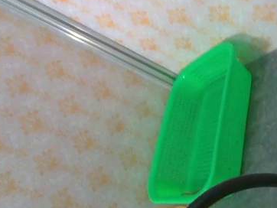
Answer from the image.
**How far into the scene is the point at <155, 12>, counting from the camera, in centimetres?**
Approximately 67.7 cm.

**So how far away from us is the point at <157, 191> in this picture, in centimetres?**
Around 71.5 cm.

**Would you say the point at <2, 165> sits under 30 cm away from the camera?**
no

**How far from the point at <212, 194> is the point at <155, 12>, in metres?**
About 0.645 m apart.

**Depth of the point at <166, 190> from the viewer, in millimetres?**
Its depth is about 723 mm.

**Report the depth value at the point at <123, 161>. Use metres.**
Depth: 0.770 m.

